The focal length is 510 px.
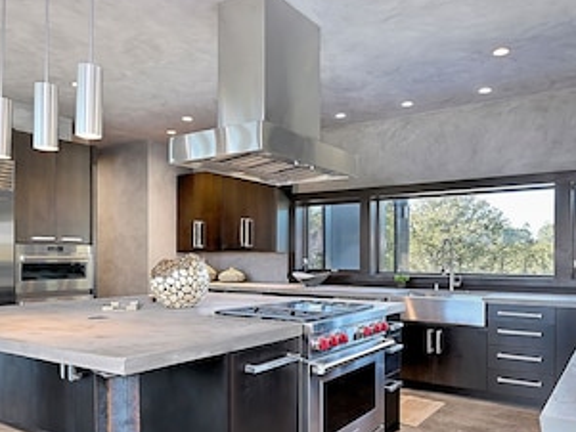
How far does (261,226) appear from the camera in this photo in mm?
5931

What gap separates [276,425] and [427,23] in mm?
2558

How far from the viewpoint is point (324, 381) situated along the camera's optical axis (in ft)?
7.99

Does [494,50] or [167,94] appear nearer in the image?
[494,50]

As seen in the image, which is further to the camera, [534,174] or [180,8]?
[534,174]

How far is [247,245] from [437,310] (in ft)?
8.06

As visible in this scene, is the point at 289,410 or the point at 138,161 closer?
the point at 289,410

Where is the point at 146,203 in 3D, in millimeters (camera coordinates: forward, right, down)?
(6219, -1685, -111)

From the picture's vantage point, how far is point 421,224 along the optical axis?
208 inches

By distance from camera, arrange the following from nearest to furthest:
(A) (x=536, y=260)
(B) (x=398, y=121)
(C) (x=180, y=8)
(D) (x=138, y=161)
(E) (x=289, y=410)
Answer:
(E) (x=289, y=410) < (C) (x=180, y=8) < (A) (x=536, y=260) < (B) (x=398, y=121) < (D) (x=138, y=161)

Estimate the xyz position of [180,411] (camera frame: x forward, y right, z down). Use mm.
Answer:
(2073, -449, 829)

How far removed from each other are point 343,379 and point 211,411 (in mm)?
869

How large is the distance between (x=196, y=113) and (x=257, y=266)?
80.3 inches

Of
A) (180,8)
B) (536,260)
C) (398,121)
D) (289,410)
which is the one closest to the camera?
(289,410)

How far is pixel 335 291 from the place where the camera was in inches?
189

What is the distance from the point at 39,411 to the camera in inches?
104

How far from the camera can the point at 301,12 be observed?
10.4ft

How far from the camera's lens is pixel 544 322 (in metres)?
3.81

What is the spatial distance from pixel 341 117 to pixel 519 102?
1710mm

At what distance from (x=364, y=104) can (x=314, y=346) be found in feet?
10.4

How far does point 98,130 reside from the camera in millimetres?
2445

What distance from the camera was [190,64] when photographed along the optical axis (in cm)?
405

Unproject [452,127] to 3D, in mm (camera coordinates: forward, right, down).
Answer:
(5086, 1613, -838)
